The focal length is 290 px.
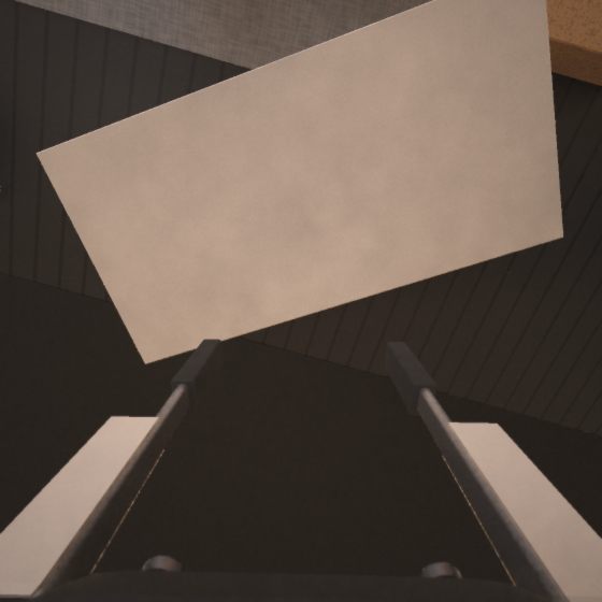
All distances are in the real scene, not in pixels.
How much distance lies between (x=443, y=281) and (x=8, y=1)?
0.40 m

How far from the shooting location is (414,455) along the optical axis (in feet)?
3.54

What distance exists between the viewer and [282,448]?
1.07 meters

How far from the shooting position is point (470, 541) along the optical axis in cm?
119.8

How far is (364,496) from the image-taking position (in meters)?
1.13

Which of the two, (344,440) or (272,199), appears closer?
(272,199)

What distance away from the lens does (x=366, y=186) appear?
0.510 ft

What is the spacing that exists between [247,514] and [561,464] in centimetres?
121.7

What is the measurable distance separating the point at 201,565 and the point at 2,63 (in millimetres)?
1671

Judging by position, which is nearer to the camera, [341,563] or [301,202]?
[301,202]

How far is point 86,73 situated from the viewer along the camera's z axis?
0.22 metres

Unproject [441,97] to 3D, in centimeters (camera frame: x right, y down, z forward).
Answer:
(7.0, -10.1, 14.4)

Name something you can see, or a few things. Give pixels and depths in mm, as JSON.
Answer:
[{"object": "box", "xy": [323, 175], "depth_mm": 154}]

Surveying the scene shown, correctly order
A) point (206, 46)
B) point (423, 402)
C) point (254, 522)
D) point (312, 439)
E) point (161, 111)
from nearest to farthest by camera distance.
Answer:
point (423, 402) → point (161, 111) → point (206, 46) → point (312, 439) → point (254, 522)

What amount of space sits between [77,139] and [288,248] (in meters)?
0.12

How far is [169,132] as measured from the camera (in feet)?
0.49

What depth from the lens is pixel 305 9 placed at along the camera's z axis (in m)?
0.21

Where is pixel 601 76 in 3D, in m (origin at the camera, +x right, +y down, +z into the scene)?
(0.220, -0.164, 0.212)
